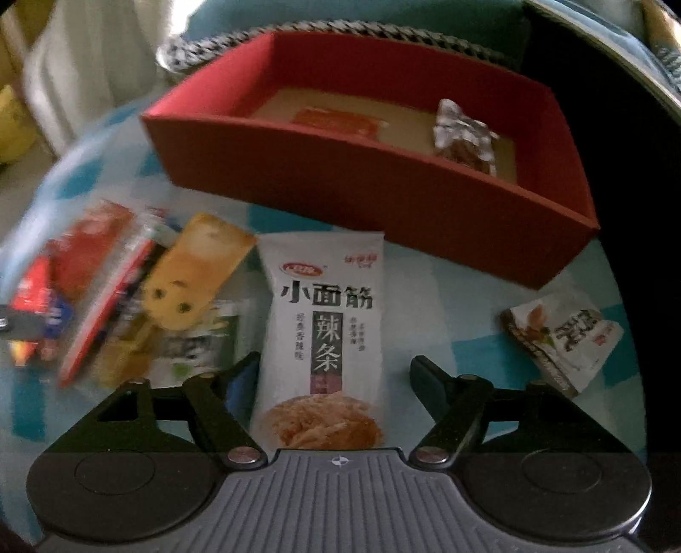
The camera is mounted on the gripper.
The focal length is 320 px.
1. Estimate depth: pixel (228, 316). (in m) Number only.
0.166
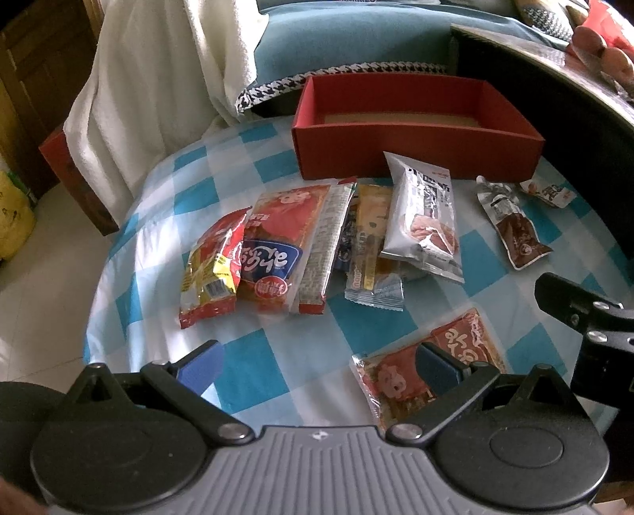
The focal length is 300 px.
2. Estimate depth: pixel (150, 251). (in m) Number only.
0.287
